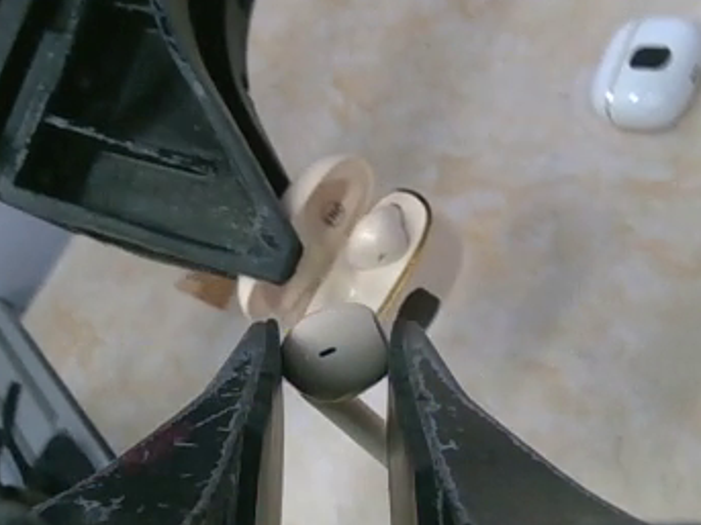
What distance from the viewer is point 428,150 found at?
0.483 metres

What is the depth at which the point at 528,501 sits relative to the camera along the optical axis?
0.079 metres

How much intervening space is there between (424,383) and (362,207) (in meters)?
0.131

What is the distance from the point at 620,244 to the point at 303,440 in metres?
0.186

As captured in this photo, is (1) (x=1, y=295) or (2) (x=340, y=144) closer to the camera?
(2) (x=340, y=144)

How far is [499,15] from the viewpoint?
49.1 centimetres

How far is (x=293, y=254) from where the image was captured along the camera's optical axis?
225 mm

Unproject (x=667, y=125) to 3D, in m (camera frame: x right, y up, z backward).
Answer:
(0.140, 0.061, -0.384)

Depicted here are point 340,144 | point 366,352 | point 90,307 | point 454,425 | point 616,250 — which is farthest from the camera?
point 90,307

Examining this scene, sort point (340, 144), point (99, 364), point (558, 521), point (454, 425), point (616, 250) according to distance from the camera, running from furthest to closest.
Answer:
point (99, 364) → point (340, 144) → point (616, 250) → point (454, 425) → point (558, 521)

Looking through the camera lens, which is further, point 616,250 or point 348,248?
point 616,250

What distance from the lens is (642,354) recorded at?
35.3 cm

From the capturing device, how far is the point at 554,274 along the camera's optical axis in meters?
0.395

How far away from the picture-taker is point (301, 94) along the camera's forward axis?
58.1 cm

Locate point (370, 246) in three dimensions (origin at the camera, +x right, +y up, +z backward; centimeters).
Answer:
(0.5, 0.4, -23.2)

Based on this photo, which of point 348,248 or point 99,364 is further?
point 99,364

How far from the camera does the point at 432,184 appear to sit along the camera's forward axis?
470 mm

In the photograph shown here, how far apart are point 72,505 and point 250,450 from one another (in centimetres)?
2.2

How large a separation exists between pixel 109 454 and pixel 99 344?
0.094 metres

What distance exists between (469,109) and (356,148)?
79mm

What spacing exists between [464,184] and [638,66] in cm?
10.8

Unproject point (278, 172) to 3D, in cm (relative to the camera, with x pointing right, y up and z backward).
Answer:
(-2.1, 2.7, -26.2)

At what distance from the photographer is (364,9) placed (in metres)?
0.577
